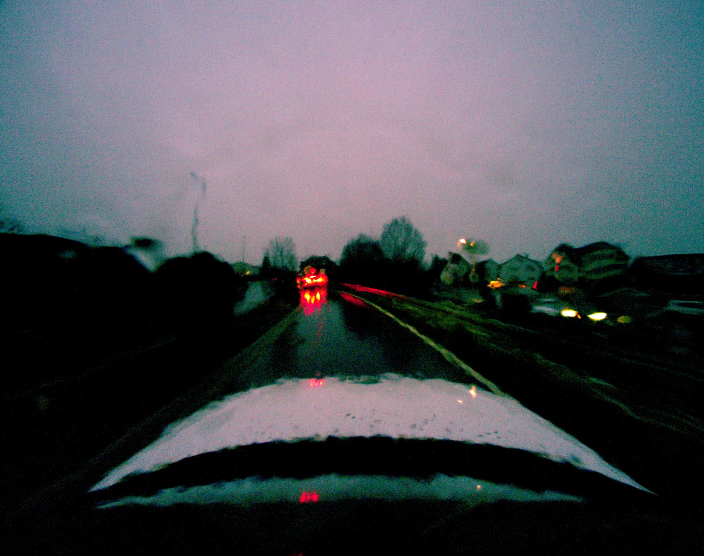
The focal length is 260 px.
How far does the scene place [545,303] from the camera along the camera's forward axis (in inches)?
793

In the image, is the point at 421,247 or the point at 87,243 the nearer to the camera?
the point at 87,243

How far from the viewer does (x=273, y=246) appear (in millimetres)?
13832

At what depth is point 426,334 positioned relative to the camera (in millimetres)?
6959

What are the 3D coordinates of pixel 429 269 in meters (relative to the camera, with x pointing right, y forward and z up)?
(11.54, 42.00, 1.00)

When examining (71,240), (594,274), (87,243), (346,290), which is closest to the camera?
(71,240)

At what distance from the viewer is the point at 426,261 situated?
76.0 ft

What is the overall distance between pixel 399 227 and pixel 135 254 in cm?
1834

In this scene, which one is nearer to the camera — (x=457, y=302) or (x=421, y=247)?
(x=421, y=247)

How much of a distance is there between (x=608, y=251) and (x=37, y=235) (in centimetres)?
10266

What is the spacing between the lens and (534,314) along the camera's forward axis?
63.1 feet

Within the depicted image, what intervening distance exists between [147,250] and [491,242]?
1814 cm

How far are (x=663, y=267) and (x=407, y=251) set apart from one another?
8401 cm

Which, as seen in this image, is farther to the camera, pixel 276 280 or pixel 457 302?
pixel 457 302

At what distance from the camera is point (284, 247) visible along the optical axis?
14060 mm

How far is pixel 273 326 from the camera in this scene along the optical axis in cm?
768

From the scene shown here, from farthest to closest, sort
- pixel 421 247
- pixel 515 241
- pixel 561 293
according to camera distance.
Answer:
pixel 561 293
pixel 421 247
pixel 515 241

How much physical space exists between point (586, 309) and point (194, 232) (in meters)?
26.9

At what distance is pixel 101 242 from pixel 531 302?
29.8 meters

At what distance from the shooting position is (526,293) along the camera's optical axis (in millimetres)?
22645

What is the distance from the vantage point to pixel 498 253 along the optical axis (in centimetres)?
686

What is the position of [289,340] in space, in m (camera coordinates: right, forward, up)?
(-1.71, 6.64, -1.59)

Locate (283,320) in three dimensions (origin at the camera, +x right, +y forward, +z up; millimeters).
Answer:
(-2433, 8670, -1418)
